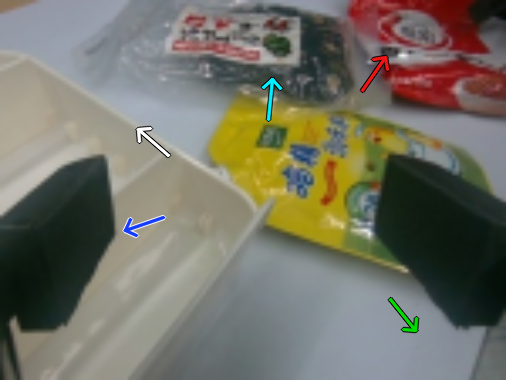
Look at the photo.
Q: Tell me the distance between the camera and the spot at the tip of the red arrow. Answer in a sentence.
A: From the lens, the spot at the tip of the red arrow is about 37.8 cm away.
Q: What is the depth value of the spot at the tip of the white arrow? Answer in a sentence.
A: Seen from the camera, the spot at the tip of the white arrow lies at a depth of 20.1 cm.
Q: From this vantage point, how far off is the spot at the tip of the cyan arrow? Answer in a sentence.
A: The spot at the tip of the cyan arrow appears at a camera distance of 29.4 cm.
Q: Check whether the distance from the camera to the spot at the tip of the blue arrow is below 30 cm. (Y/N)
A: Y
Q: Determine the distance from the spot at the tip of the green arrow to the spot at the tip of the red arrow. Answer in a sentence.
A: As the crow flies, the spot at the tip of the green arrow to the spot at the tip of the red arrow is 28.3 cm.
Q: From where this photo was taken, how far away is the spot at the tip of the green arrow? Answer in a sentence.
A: Looking through the camera, the spot at the tip of the green arrow is about 20.9 cm away.
